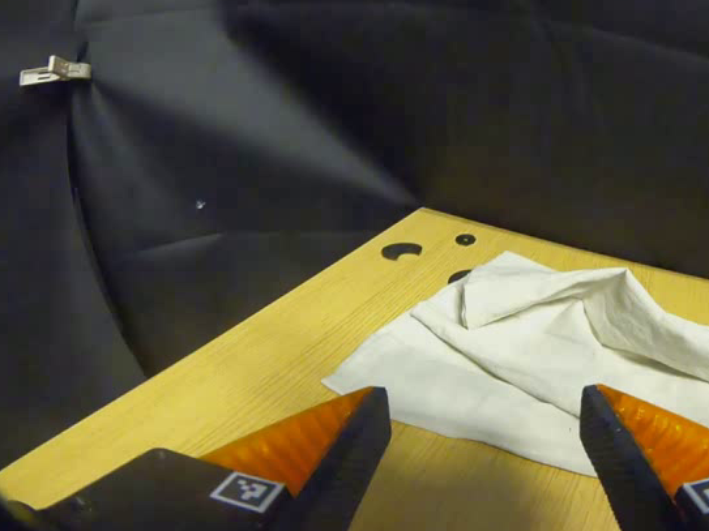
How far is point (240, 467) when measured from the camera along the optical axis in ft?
0.323

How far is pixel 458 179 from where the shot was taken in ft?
1.498

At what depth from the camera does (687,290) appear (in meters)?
0.335

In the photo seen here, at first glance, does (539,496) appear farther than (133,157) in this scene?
No

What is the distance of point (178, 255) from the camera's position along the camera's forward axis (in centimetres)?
58.3

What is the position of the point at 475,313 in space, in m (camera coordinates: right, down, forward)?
(0.099, 0.048, 0.338)

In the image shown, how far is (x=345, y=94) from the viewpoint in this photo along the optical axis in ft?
1.464

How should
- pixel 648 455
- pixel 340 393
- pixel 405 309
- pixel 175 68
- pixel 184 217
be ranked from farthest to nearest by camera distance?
pixel 184 217, pixel 175 68, pixel 405 309, pixel 340 393, pixel 648 455

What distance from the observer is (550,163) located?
36.6cm

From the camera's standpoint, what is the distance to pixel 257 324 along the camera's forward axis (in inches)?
14.05

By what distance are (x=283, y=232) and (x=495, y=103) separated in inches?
14.48

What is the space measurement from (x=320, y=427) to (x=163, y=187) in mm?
509

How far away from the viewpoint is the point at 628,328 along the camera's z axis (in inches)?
11.17

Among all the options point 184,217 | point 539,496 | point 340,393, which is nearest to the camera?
point 539,496

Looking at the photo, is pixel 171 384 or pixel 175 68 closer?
pixel 171 384

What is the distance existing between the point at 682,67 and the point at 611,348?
10.66 inches

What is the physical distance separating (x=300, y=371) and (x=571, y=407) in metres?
0.190

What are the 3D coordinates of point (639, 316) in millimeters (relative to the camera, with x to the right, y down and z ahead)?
(219, 55, 274)

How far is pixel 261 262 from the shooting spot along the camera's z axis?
61.6 cm

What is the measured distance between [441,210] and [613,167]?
236mm

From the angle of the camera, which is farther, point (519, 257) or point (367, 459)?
point (519, 257)

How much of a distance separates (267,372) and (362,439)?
7.56 inches

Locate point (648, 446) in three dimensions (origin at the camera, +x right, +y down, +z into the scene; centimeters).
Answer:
(7.4, 6.2, 8.5)
